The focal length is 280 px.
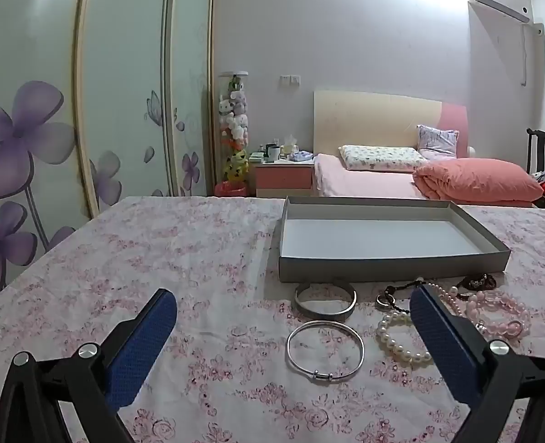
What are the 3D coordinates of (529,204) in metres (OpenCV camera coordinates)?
(1.466, -0.077, 1.104)

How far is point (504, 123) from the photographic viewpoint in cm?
207.0

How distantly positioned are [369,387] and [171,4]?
1882 mm

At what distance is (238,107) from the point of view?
2122mm

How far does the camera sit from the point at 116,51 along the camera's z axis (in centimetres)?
93.5

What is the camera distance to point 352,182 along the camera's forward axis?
1.71 m

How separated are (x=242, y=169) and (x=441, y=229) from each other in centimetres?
197.1

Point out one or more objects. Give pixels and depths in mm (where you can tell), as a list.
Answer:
- white pearl bracelet (404, 353)
- wide silver bangle (323, 312)
- dark cord bracelet (481, 280)
- pink quilt (477, 182): 1144 mm
- shallow grey box (386, 266): 307 mm
- thin silver bangle (322, 376)

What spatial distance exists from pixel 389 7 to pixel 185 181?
231.4 cm

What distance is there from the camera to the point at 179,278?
338 millimetres

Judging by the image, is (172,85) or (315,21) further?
(315,21)

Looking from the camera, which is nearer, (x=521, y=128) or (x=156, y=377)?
(x=156, y=377)

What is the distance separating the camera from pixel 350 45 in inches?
79.23

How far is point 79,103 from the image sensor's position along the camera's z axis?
0.73 metres

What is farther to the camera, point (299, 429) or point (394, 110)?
point (394, 110)

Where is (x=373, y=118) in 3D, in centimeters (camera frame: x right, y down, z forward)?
(85.8, -87.5, 217.9)

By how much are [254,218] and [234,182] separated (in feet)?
6.10

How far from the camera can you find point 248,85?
87.60 inches
